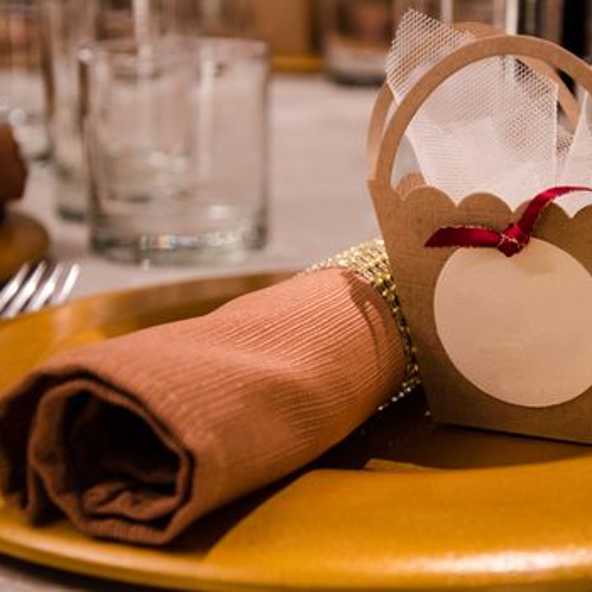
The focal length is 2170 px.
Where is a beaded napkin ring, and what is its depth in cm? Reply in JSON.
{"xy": [384, 286], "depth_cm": 68.7}
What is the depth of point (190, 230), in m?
1.025
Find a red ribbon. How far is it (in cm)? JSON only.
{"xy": [509, 234], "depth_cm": 65.5}
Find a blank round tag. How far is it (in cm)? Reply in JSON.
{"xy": [523, 323], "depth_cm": 66.4}
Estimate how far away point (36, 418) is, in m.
0.583
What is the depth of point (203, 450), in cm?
56.2
